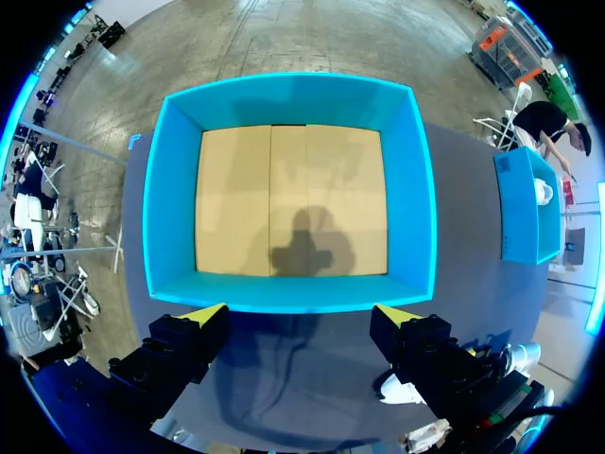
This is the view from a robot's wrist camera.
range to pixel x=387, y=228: 13 inches.
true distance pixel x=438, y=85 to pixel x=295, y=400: 89 inches.
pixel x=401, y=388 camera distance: 11 inches.
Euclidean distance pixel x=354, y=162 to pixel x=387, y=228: 5 inches.
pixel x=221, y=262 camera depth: 13 inches.
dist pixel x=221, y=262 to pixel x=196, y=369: 12 inches.
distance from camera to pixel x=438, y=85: 44 inches.
